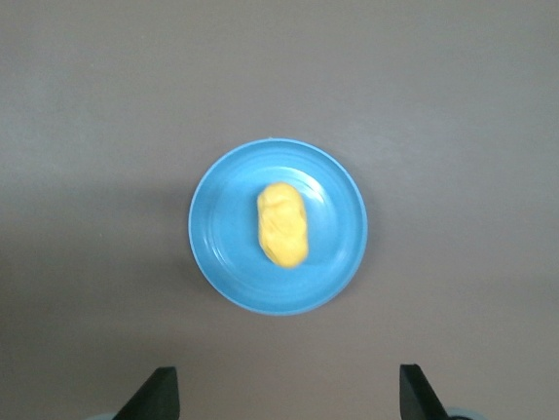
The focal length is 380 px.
Hey, how wide's the plate (centimeters)? 19.8 cm
Can you tell whether the yellow potato is broader than 8 cm? No
How long is it, the yellow potato (centimeters)? 8.9 cm
Tell me how far into the scene the yellow potato sits, measured from the camera. I need it in centimeters. 38.8 cm
I'm wondering how far the plate near column 230, row 257 is from the yellow potato near column 282, row 216. I need it in centimeters. 9.4 cm
